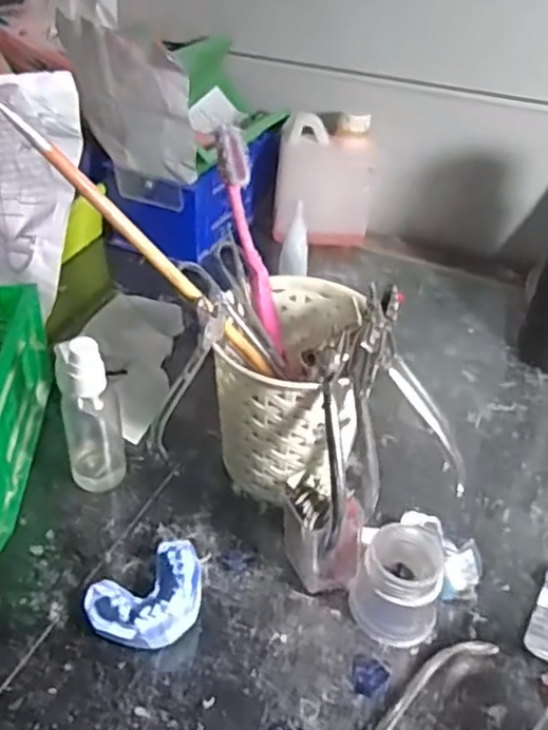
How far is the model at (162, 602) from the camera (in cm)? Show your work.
Edges: (91, 628), (202, 562)
Real span ≈ 6.8 cm
Apparent span = √((202 - 91)² + (628 - 562)²) = 129 px
Focal length ≈ 680 px
Distance from the camera = focal length × real span / apparent span = 680 × 6.8 / 129 = 35.8 cm
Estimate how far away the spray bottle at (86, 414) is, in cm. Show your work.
Edges: (77, 336), (103, 493)
Real span ≈ 9.8 cm
Apparent span = √((103 - 77)² + (493 - 336)²) = 159 px
Distance from the camera = focal length × real span / apparent span = 680 × 9.8 / 159 = 41.9 cm
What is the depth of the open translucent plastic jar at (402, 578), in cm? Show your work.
Edges: (398, 522), (398, 648)
Real span ≈ 6.7 cm
Apparent span = 648 - 522 = 126 px
Distance from the camera = focal length × real span / apparent span = 680 × 6.7 / 126 = 36.2 cm
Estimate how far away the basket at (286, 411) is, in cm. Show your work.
Edges: (296, 276), (278, 506)
Real span ≈ 14.2 cm
Apparent span = √((296 - 278)² + (506 - 276)²) = 231 px
Distance from the camera = focal length × real span / apparent span = 680 × 14.2 / 231 = 41.8 cm
